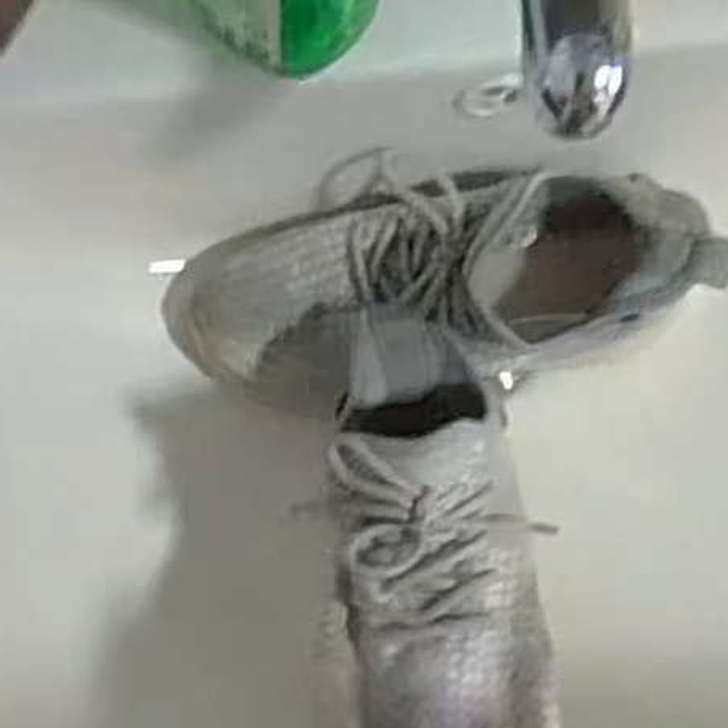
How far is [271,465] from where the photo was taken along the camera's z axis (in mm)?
562

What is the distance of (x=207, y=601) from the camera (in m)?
0.533

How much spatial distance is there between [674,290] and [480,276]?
0.093 metres

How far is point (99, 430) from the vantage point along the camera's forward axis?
53.5 centimetres

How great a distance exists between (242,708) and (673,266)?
27.7cm

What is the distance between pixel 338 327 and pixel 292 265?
37 millimetres

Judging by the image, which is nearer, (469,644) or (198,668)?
(469,644)

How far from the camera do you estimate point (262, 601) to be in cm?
53.9

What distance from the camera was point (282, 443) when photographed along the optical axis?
1.855 ft

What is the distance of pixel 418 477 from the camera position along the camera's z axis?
0.442 m

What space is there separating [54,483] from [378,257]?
0.608 ft

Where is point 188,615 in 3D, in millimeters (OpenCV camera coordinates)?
(-84, 121, 526)

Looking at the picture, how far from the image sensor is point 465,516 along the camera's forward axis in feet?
1.484

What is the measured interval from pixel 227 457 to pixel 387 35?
0.211 meters

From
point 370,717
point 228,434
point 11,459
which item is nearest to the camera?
point 370,717

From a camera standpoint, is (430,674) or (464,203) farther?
(464,203)

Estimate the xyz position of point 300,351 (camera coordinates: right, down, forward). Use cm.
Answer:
(-3.2, -0.5, 55.6)

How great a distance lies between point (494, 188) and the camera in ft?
1.711

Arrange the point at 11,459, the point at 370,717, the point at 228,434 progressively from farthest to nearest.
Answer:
the point at 228,434, the point at 11,459, the point at 370,717

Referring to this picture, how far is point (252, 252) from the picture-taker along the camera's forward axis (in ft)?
1.793

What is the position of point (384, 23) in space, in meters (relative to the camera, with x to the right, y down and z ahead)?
(0.008, -0.154, 0.549)

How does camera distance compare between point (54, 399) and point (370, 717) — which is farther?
point (54, 399)

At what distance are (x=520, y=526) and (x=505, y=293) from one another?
144mm
